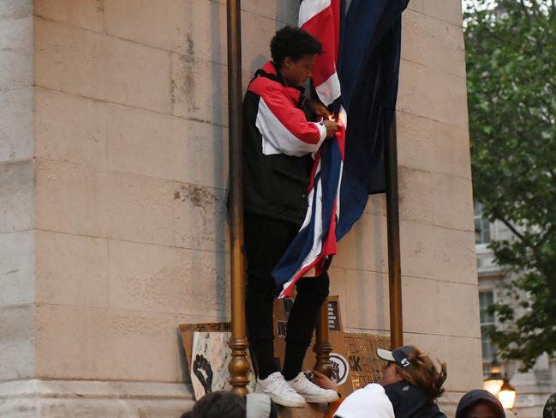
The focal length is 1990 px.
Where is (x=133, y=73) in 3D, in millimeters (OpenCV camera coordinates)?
(-926, -865, 12750)

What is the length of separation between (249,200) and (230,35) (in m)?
1.12

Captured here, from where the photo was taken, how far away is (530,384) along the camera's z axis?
214 feet

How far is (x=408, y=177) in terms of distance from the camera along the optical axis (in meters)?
15.5

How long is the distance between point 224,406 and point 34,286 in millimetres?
4610

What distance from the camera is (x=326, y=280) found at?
13.4 metres

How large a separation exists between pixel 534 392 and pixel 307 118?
5217 cm

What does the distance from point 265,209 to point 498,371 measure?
2855 centimetres

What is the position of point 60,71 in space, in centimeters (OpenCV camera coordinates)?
(-132, -83, 1212)

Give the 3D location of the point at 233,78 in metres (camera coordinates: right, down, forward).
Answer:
(-0.29, -0.86, 13.16)

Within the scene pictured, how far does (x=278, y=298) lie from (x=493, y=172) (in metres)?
28.3

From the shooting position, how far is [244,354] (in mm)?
12514

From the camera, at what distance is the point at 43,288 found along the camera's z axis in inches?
456

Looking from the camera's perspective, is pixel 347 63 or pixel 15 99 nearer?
pixel 15 99

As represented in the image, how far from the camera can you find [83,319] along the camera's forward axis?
11830 mm

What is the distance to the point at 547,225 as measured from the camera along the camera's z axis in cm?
4210

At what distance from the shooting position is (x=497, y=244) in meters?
43.1

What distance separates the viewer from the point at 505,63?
41911 millimetres

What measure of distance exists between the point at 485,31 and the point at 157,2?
3119 centimetres

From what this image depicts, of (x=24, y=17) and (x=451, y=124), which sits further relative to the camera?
(x=451, y=124)
